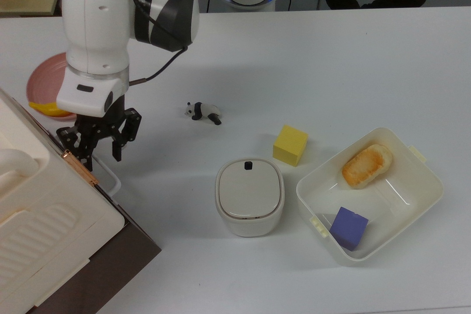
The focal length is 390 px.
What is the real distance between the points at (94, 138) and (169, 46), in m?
0.206
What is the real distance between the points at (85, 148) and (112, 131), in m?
0.053
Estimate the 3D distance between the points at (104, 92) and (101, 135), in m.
0.129
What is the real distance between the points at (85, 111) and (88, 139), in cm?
15.0
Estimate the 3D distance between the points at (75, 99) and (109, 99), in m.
0.044
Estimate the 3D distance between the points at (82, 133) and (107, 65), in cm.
15.0
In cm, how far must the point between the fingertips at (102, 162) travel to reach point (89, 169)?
3.3
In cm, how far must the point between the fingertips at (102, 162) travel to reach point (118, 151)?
3.7
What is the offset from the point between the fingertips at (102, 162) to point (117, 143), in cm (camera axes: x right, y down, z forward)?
3.2, -3.5, -1.1
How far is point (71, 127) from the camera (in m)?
0.639
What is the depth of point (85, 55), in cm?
54.0
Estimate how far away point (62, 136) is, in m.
0.629
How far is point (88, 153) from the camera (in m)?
0.682
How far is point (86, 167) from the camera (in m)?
0.709
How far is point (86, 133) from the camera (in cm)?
65.0
